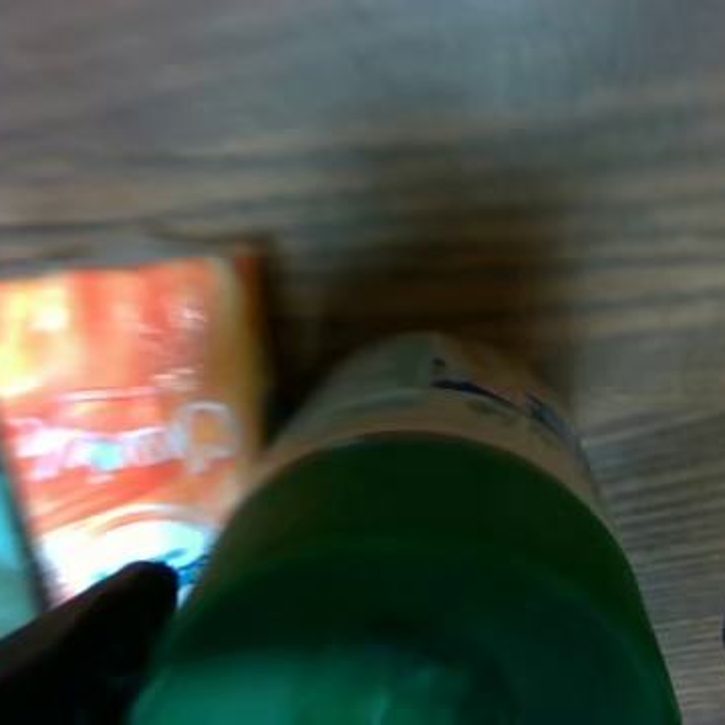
Input: If we only count the gripper's forward direction, how far is the snack bag near 119,355 from the fingertips? [cm] Roughly is fine. Say it as you would aloud.
Output: four centimetres
Input: Should the TCP slide left or right to align with the snack bag near 119,355?
Output: left
